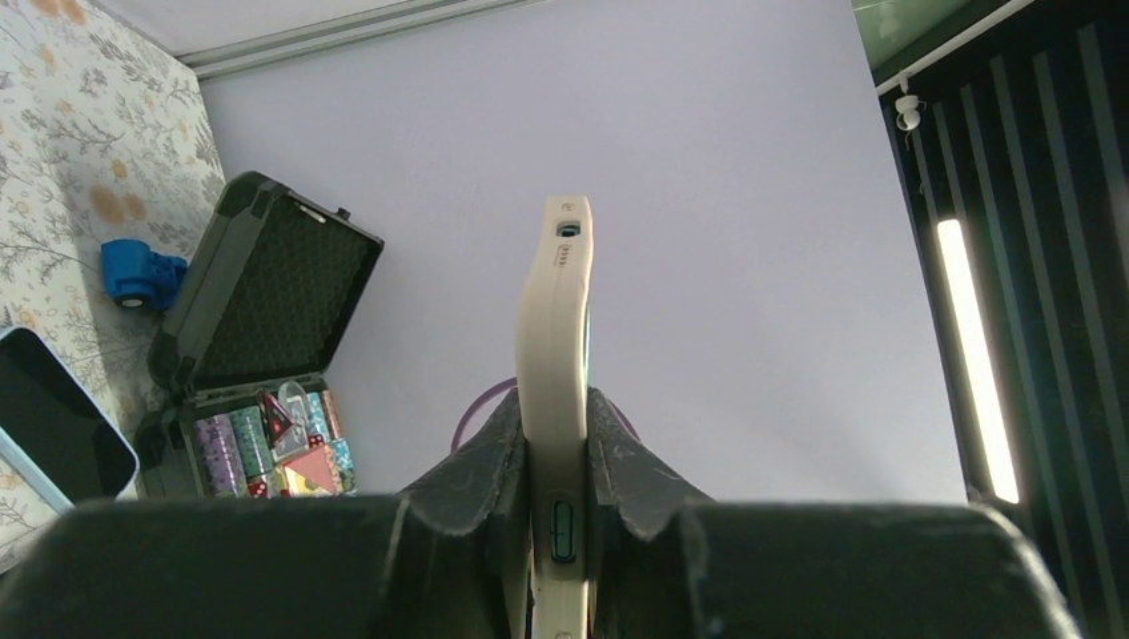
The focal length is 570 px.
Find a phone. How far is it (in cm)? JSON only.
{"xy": [64, 446], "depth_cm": 42.2}
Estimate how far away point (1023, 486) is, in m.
2.327
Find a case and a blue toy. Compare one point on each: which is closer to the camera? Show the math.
Case: at (284, 262), depth ≈ 58.8 cm
Blue toy: at (143, 273), depth ≈ 52.3 cm
Depths: 52.3 < 58.8
Answer: blue toy
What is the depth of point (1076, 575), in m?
2.179
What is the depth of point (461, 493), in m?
0.078
